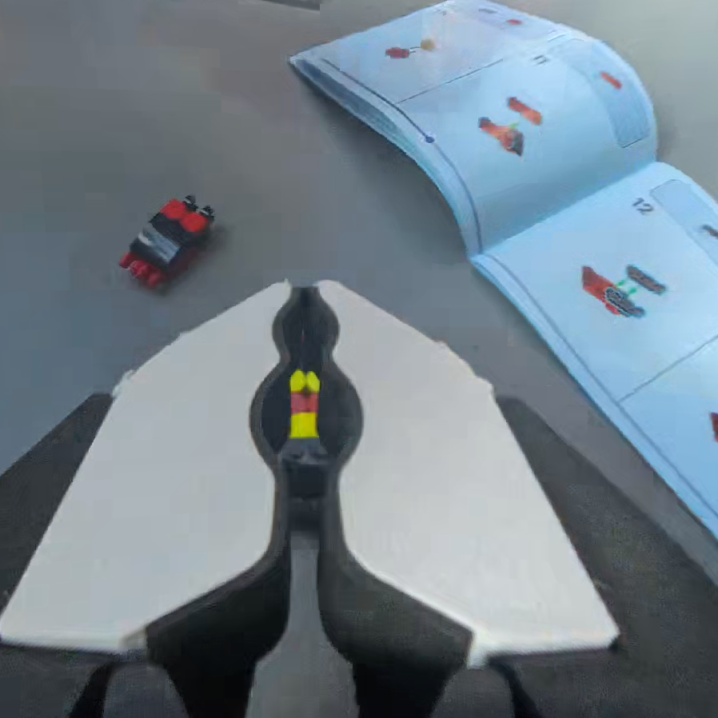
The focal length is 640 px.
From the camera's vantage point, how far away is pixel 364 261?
0.777 ft

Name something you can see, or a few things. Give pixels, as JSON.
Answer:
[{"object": "strip", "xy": [304, 410]}]

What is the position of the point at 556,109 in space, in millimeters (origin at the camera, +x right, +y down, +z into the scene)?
(75, -97, 253)

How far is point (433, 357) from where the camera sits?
0.105m

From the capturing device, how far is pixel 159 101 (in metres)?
0.262

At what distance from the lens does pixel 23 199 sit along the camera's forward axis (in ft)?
0.754

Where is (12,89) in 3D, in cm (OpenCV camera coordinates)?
(-14.6, -11.4, 25.5)

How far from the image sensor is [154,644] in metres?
0.063

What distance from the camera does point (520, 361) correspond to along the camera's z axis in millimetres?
225

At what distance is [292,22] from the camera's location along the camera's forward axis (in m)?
0.295

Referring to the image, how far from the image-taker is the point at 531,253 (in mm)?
244
